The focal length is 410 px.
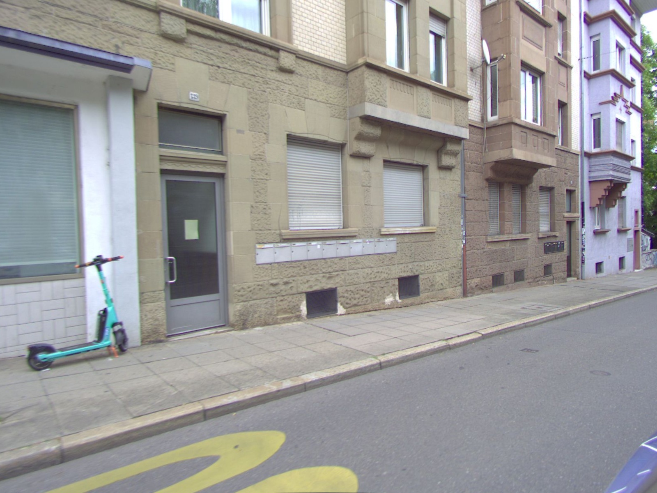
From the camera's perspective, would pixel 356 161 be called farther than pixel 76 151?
Yes

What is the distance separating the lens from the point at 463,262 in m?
11.1

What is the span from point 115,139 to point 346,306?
5035 mm

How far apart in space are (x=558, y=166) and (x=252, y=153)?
12.9 meters

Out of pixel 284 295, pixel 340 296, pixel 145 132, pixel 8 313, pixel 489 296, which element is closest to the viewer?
pixel 8 313

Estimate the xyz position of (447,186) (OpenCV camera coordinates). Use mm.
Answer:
(3117, -1500, 10660)

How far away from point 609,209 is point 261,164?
18.9m

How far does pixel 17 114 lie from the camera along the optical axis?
4.91 meters

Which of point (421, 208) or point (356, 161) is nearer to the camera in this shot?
point (356, 161)

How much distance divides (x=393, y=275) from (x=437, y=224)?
6.78 feet

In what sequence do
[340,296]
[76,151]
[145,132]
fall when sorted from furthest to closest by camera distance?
1. [340,296]
2. [145,132]
3. [76,151]

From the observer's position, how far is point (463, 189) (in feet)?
36.7

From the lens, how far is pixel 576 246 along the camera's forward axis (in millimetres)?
16924

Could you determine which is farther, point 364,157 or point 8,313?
point 364,157

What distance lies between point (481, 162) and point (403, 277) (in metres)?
4.42

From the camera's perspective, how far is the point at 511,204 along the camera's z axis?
508 inches

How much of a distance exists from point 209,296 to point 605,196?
65.4 ft

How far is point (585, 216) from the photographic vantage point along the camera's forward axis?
56.4 ft

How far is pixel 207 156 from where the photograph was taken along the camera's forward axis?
6412 millimetres

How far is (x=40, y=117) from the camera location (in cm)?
508

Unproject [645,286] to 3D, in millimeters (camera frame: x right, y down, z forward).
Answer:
(10944, 1333, 14137)

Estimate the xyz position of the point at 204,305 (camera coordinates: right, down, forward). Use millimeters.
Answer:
(-1997, 919, 6563)

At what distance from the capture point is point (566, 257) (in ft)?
52.0
